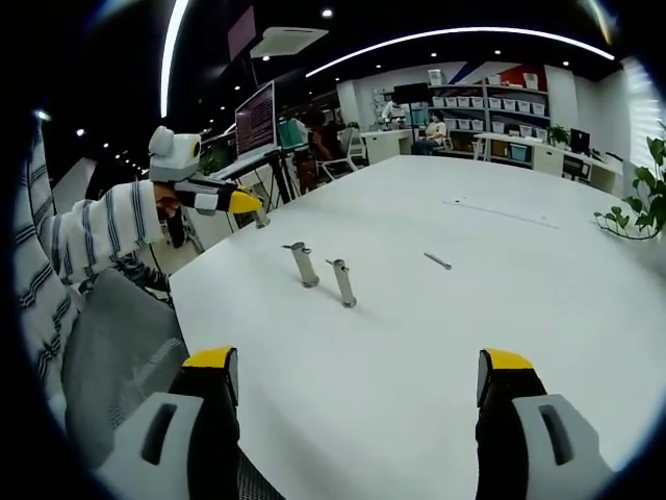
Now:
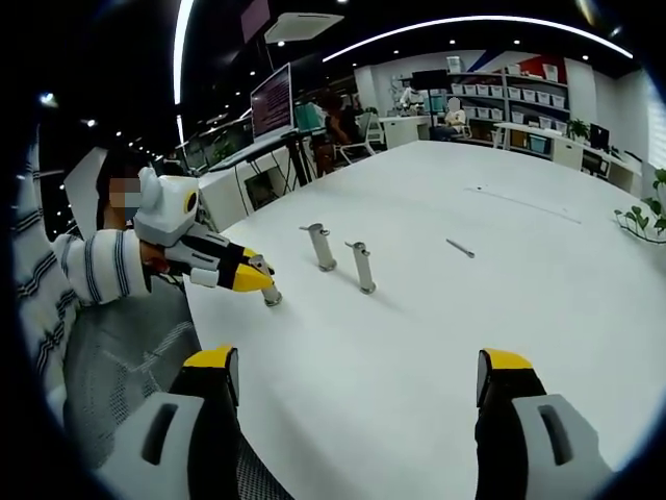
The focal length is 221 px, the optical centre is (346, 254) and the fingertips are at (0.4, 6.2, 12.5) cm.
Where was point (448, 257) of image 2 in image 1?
[427, 270]
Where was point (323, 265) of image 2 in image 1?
[306, 281]
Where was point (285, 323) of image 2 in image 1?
[270, 338]
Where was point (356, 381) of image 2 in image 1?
[341, 391]
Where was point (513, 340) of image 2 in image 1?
[502, 343]
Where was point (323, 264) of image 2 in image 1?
[306, 280]
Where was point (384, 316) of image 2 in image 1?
[367, 329]
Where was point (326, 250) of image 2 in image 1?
[308, 267]
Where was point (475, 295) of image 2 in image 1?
[453, 304]
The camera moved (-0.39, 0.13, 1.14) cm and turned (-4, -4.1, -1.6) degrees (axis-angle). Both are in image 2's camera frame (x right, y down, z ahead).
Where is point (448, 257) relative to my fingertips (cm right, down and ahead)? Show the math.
Same point in image 1: (427, 270)
Lens distortion: small
Without the rotation = (427, 270) rotated by (4, 4.1, 1.6) degrees = (445, 257)
Parallax in x = 445 − 448 = -3 px, too small to triangulate
Estimated depth ≈ 27.4 cm
Right of the camera ≈ 13.6 cm
Down from the camera ≈ 0.4 cm
Offset = (right, down, depth) − fingertips = (13.6, 0.4, 27.4) − (0.4, 6.2, 12.5) = (13.2, -5.8, 14.9) cm
Between the fingers? no
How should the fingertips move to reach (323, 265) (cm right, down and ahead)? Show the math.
Same point in image 1: (306, 281)
Lens distortion: small
Without the rotation = (306, 281) rotated by (4, 4.1, 1.6) degrees = (322, 264)
Parallax in x = 322 − 323 = -1 px, too small to triangulate
Estimated depth ≈ 30.3 cm
Right of the camera = (x − centre x) × depth ÷ focal length = (323 − 346) × 30.3 ÷ 221 = -3.2 cm
Down from the camera = (y − centre y) × depth ÷ focal length = (265 − 254) × 30.3 ÷ 221 = 1.5 cm
Offset = (right, down, depth) − fingertips = (-3.2, 1.5, 30.3) − (0.4, 6.2, 12.5) = (-3.6, -4.7, 17.8) cm
Between the fingers? no
